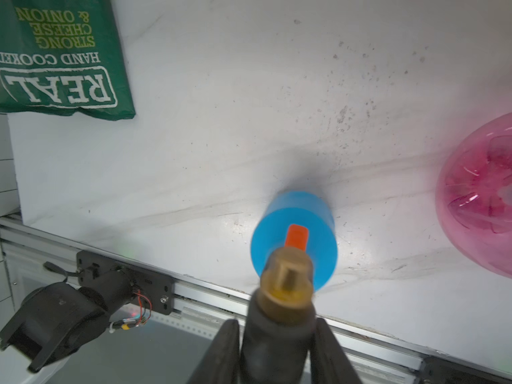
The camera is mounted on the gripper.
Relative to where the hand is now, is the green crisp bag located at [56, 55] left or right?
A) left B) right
A)
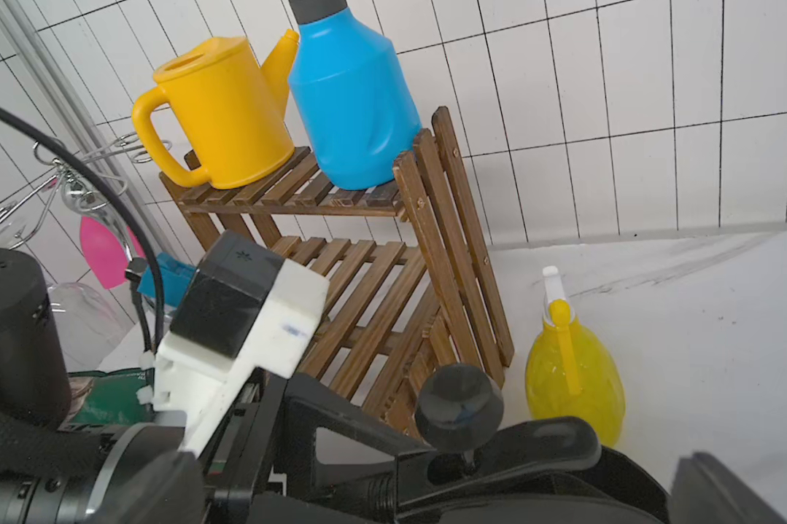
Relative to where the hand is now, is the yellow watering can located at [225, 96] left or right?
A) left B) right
A)
